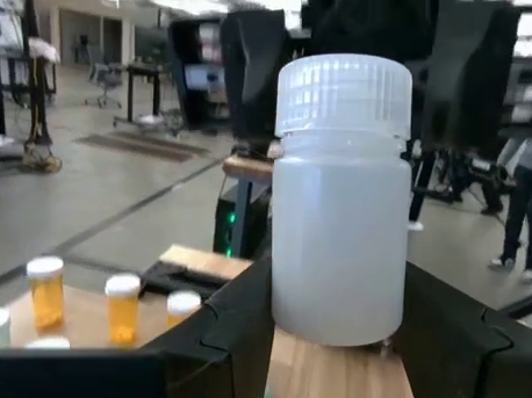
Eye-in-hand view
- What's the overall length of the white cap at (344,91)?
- 3.1 centimeters
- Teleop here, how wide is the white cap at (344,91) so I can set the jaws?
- 1.6 centimeters
